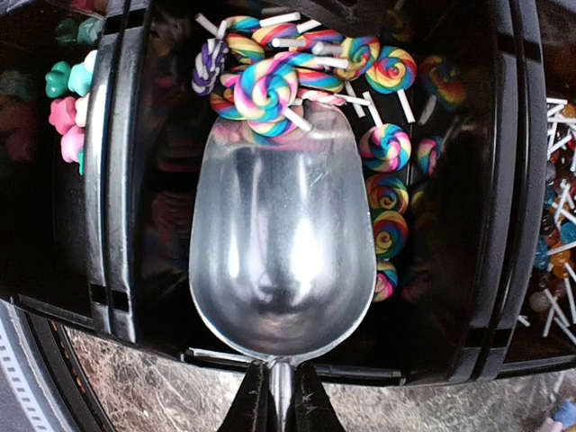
Weighing the spot at (450, 131) against the spot at (80, 313) for camera distance, the nearer is the spot at (450, 131).
The distance from the camera to the spot at (55, 94) minus the distance to the spot at (301, 21) comes out to 2.1 centimetres.
The camera is separated from the spot at (460, 120) by 8.9 centimetres.
Looking at the spot at (78, 146) and the spot at (443, 112), the one further back is the spot at (78, 146).
The spot at (443, 112) lies at a distance from the spot at (301, 21) of about 7.0 centimetres.
The spot at (78, 146) lies at a distance from the spot at (80, 313) of about 9.4 centimetres.
The spot at (450, 131) and the spot at (460, 120) sit about 0.8 centimetres from each other.
